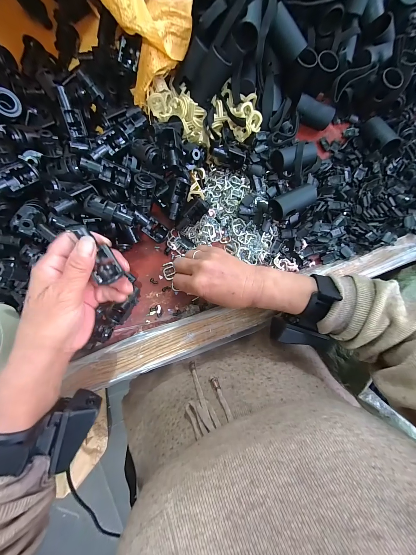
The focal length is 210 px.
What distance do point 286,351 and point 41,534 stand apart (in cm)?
31.9

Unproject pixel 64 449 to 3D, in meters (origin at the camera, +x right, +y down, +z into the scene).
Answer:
(-0.134, 0.160, 0.199)

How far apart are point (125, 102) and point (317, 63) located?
0.276 meters

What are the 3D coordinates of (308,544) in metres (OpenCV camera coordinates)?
(0.059, 0.155, 0.125)

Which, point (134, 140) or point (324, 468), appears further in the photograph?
point (134, 140)

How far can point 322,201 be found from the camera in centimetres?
32.3

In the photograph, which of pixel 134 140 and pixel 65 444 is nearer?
pixel 65 444

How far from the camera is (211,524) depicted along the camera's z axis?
143 millimetres

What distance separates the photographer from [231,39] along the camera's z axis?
27.6 cm

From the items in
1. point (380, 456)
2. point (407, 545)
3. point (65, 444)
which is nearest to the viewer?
point (407, 545)

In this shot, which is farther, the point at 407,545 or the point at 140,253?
the point at 140,253

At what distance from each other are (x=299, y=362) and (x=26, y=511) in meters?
0.314

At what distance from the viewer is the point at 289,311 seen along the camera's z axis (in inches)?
9.71

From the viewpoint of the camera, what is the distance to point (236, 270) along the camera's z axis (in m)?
0.246

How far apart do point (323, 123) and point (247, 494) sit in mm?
465

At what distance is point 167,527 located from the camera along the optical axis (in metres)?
0.149

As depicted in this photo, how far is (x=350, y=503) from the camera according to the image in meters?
0.134

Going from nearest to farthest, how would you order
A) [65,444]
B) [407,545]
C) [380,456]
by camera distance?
[407,545], [380,456], [65,444]

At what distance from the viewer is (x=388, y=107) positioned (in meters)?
0.356

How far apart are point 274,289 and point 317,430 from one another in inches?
5.11

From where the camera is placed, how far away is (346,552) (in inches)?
4.67

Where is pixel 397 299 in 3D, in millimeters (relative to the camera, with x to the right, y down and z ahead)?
(202, 24, 229)

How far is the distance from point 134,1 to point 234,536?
46.9cm
